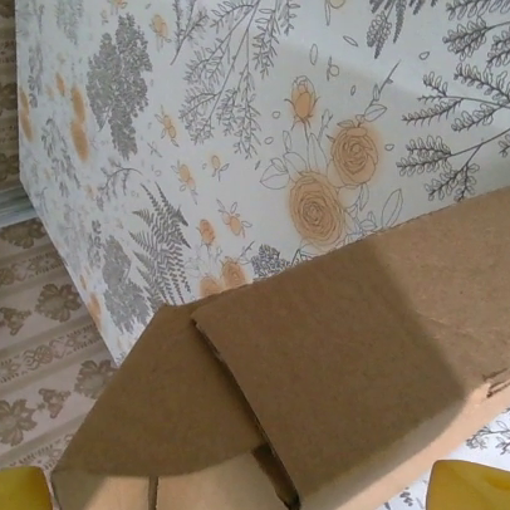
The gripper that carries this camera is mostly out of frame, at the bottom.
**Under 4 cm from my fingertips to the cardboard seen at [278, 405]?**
Yes

